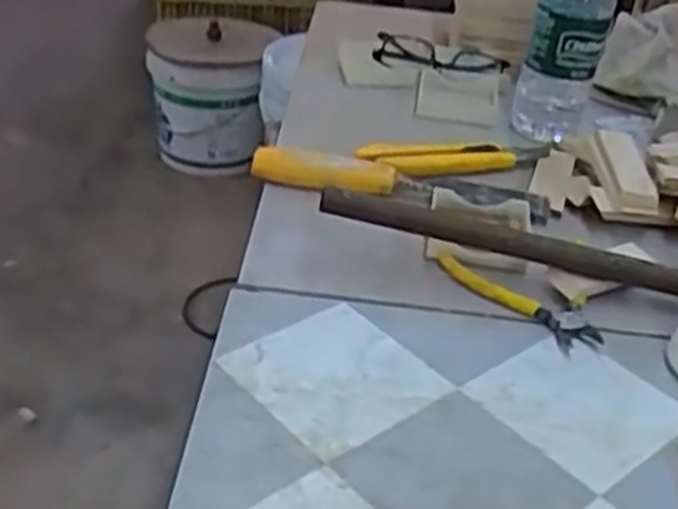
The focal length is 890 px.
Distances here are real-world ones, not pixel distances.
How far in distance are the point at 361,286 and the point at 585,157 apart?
25.4 cm

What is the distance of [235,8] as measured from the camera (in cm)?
229.6

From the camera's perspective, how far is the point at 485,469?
47.4cm

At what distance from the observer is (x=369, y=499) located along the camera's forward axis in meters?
0.45

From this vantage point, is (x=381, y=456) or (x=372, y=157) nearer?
(x=381, y=456)

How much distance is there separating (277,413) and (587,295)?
0.23 metres

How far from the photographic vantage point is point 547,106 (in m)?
0.80

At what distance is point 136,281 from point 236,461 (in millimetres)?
1363

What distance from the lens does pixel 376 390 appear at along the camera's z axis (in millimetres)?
522

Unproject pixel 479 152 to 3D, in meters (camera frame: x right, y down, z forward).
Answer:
(0.115, -0.082, 0.735)

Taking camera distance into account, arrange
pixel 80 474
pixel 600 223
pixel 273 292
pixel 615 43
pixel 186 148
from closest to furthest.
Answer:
pixel 273 292 < pixel 600 223 < pixel 615 43 < pixel 80 474 < pixel 186 148

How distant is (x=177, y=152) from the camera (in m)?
2.11

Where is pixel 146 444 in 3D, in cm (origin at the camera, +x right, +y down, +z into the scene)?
(-30.7, 30.4, 141.1)

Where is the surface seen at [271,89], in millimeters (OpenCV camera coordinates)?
(-132, -324, 1791)

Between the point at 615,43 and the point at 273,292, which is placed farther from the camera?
the point at 615,43

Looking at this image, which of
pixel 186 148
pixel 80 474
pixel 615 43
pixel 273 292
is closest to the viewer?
pixel 273 292

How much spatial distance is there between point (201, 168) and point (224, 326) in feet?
5.15

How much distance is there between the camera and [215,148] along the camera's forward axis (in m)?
2.04

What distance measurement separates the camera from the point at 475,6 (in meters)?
0.92

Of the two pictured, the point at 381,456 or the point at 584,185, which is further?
the point at 584,185

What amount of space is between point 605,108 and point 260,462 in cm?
55.7

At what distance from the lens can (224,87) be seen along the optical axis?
194.4 cm

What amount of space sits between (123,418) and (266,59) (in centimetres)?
78.0
